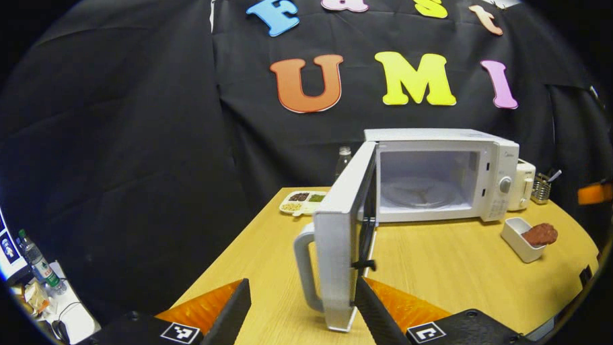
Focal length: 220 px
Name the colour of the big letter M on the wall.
Bright yellow

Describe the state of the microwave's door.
The microwave's door is wide open.

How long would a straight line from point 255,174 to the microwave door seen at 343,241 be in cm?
approximately 80.2 cm

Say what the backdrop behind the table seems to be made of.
It seems to be made of fabric.

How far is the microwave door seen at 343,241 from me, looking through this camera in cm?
approximately 16.8 cm

